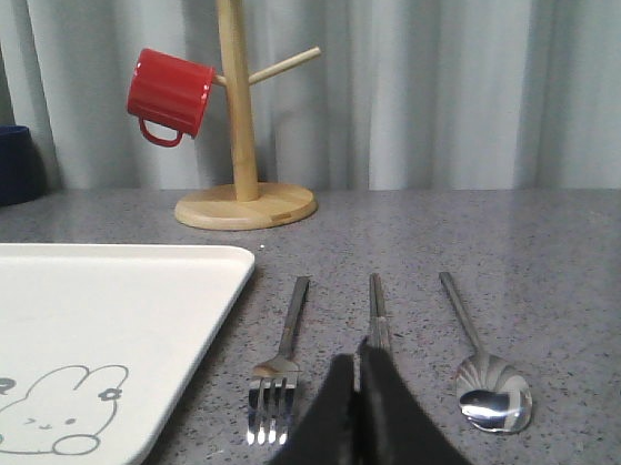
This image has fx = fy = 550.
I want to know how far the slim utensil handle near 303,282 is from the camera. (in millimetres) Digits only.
413
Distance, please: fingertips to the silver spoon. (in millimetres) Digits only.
174
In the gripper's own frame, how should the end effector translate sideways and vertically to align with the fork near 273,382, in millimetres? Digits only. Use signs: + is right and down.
-42, 87
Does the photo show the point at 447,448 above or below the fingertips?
below
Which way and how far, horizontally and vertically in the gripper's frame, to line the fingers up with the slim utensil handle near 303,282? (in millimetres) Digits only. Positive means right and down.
-41, 102
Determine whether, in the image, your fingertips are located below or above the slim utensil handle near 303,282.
below
